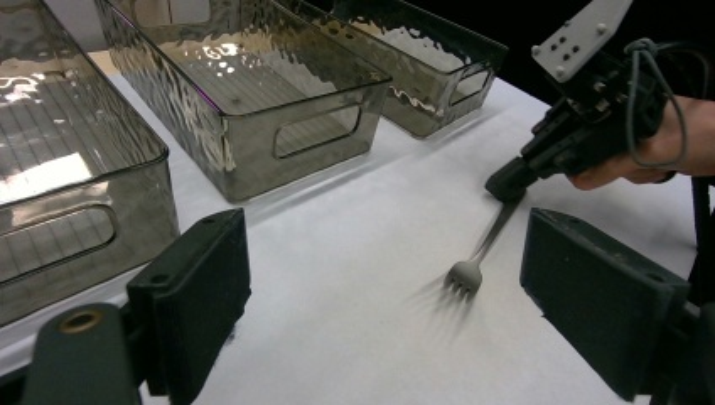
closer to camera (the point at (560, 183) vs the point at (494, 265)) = point at (494, 265)
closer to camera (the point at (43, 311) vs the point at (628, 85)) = point at (43, 311)
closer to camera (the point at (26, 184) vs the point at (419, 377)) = point at (419, 377)
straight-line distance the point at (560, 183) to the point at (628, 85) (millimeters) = 159
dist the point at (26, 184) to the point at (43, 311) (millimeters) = 107
